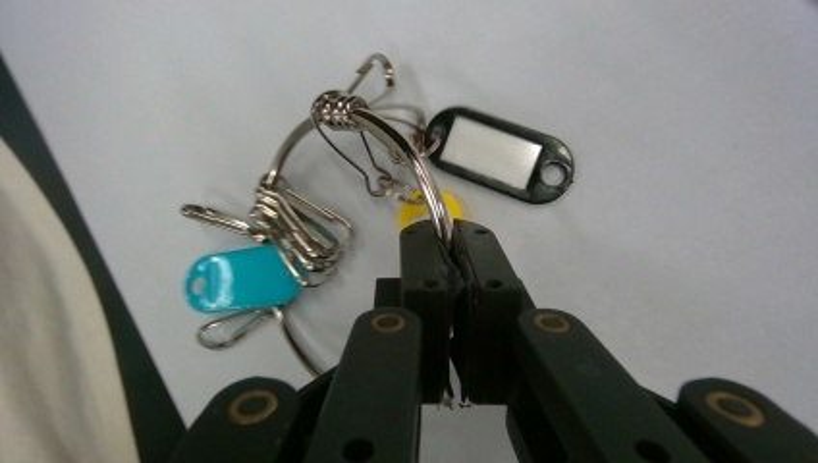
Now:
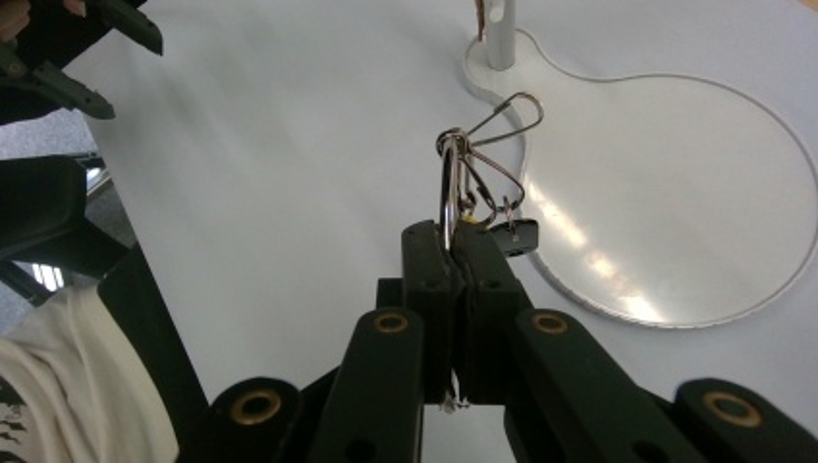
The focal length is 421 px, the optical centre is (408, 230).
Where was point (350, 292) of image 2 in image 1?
[323, 27]
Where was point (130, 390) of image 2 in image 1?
[25, 226]
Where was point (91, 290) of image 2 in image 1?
out of view
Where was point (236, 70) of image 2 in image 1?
out of view
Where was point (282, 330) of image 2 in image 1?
[203, 108]
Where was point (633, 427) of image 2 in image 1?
on the gripper
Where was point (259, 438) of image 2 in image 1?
on the gripper
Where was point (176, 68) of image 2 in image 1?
out of view
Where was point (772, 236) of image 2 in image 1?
out of view
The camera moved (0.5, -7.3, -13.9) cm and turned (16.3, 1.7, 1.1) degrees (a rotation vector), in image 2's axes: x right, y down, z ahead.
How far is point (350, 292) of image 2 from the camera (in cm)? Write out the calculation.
In image 1: (323, 27)
Lens distortion: small
With the camera's turn undone = (323, 27) rotated by (-16.3, -1.7, -1.1) degrees = (315, 161)
Disparity in y = 161 − 292 = -131 px
Pixels from centre = 161 − 230 = -69 px
Depth = (focal length × move down − pixels from centre × move ahead) / disparity = (421 × (-7.3) − (-69) × (-13.9)) / (-131) = (-3073.3 − 959.1) / (-131) = -4032.4 / (-131) = 30.8 cm
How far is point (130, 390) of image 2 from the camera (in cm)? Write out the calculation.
In image 1: (25, 226)
Lens distortion: small
With the camera's turn undone = (25, 226) rotated by (-16.3, -1.7, -1.1) degrees = (-14, 359)
Disparity in x = -14 − 130 = -144 px
Pixels from centre = -14 − 408 = -422 px
Depth = (focal length × move right − pixels from centre × move ahead) / disparity = (421 × 0.5 − (-422) × (-13.9)) / (-144) = (210.5 − 5865.8) / (-144) = -5655.3 / (-144) = 39.3 cm
